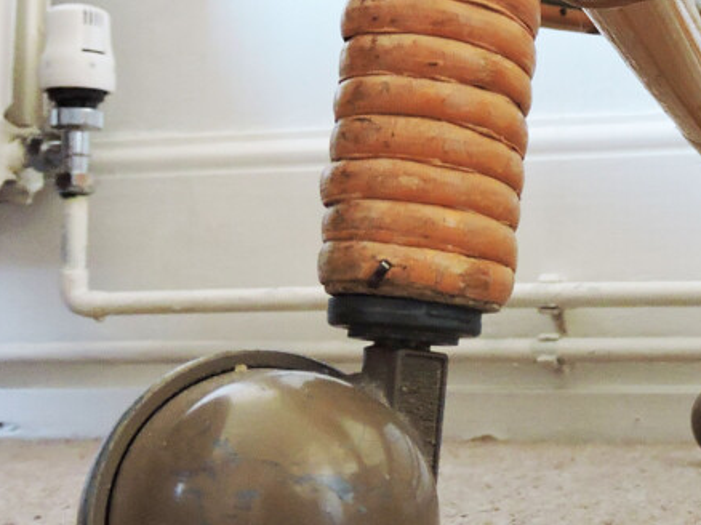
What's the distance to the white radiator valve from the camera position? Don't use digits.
One hundred thirty-three centimetres

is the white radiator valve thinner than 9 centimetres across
Yes

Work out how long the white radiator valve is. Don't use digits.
Fourteen centimetres

